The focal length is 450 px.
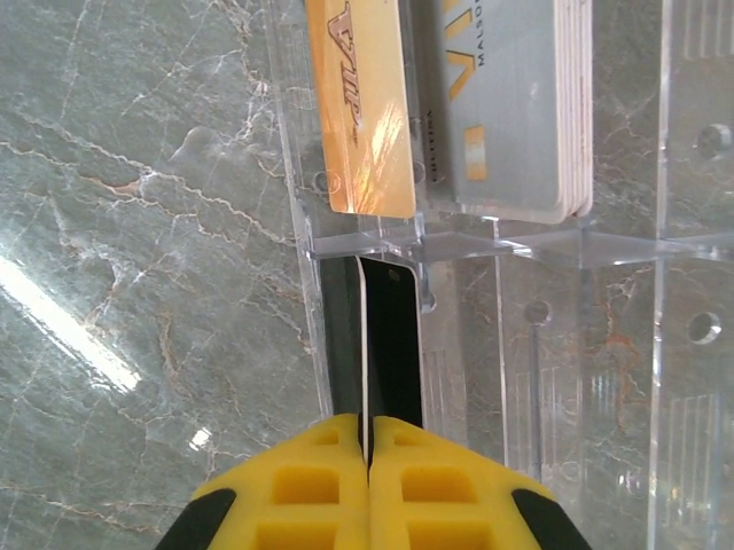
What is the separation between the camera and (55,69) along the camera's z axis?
0.13 meters

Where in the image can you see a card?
(384, 331)

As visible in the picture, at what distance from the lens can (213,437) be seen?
0.16 m

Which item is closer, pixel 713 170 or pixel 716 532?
pixel 713 170

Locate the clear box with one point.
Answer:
(688, 229)

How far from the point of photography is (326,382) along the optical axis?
15.8 cm

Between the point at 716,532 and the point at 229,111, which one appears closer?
the point at 229,111

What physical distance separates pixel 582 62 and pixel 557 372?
0.409 feet

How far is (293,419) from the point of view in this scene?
160mm

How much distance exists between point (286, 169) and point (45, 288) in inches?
3.40

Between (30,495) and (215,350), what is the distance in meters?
0.09

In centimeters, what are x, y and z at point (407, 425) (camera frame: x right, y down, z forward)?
(0.7, 2.9, 8.5)

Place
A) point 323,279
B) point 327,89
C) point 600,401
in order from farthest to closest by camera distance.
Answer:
point 600,401 → point 323,279 → point 327,89

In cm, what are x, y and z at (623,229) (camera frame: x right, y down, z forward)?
(8.9, -1.5, 15.7)

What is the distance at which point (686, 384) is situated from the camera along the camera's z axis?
0.567 ft

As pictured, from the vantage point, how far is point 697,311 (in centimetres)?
16.7

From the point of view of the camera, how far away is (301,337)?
154mm

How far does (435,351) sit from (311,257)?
5.5cm

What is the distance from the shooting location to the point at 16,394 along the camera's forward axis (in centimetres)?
14.9
